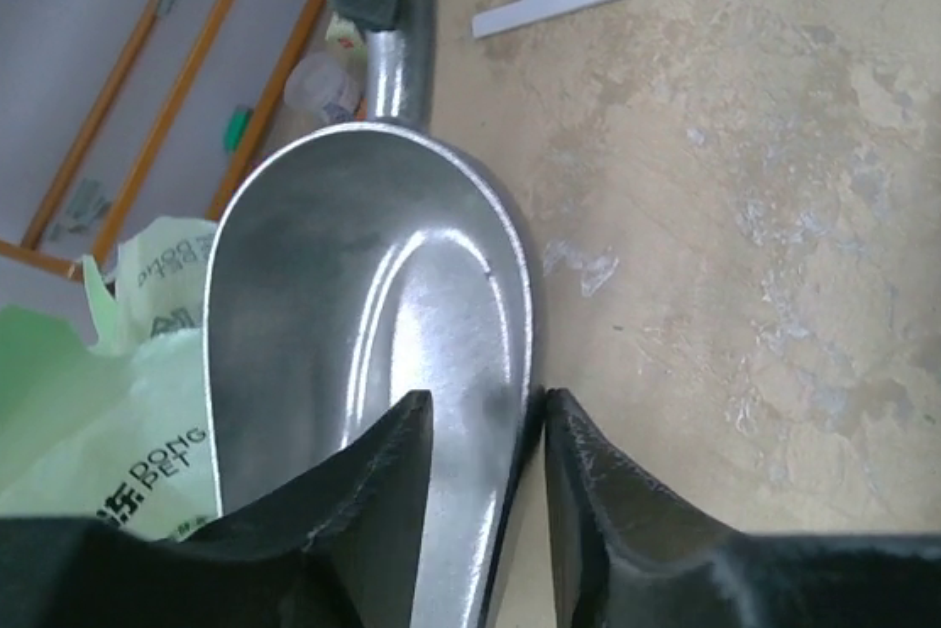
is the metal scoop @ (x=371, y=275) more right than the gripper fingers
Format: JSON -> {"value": false}
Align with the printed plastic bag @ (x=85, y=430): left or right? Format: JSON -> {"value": "left"}
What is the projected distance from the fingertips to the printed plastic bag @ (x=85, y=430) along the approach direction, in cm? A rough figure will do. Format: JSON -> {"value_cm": 5}
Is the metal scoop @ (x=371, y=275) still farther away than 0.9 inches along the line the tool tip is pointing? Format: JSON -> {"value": true}
